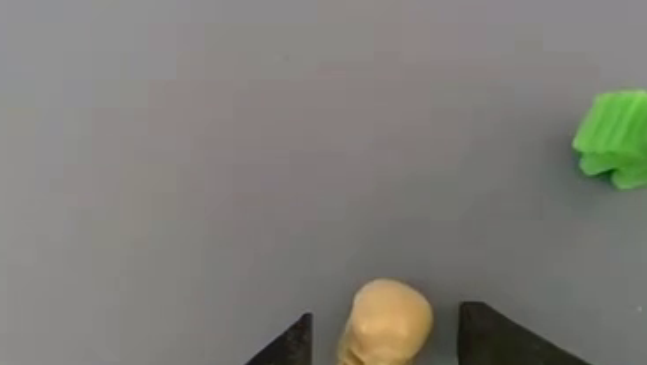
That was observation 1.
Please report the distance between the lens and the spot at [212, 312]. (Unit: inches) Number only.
4.2

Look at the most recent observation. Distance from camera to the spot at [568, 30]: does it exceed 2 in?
yes

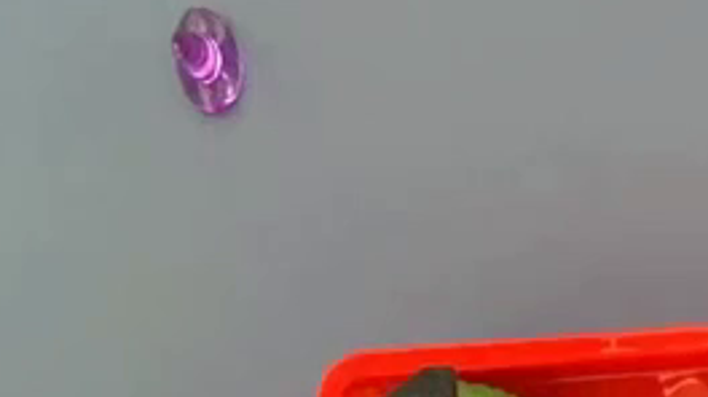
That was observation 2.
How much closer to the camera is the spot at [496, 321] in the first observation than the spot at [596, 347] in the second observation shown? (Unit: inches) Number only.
1.9

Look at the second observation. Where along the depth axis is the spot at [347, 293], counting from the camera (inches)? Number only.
8.2

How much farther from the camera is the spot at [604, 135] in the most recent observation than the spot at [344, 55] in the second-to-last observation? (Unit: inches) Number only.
3.8

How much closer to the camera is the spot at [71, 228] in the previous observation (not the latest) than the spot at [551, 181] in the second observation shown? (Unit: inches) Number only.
3.6

